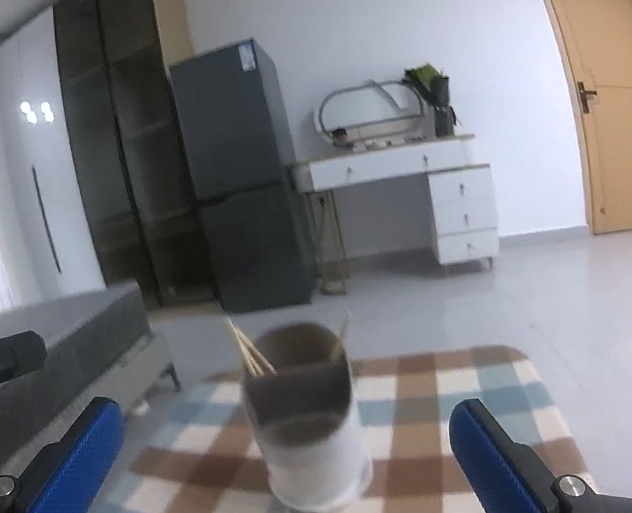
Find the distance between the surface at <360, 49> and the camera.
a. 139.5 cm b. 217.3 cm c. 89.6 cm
b

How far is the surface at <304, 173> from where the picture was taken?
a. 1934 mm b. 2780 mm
a

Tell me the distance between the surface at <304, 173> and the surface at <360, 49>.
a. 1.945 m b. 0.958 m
b

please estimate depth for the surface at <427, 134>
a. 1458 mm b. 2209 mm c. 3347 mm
b

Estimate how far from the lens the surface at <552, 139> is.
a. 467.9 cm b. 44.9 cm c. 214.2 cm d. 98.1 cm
c

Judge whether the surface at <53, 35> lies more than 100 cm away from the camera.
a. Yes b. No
a

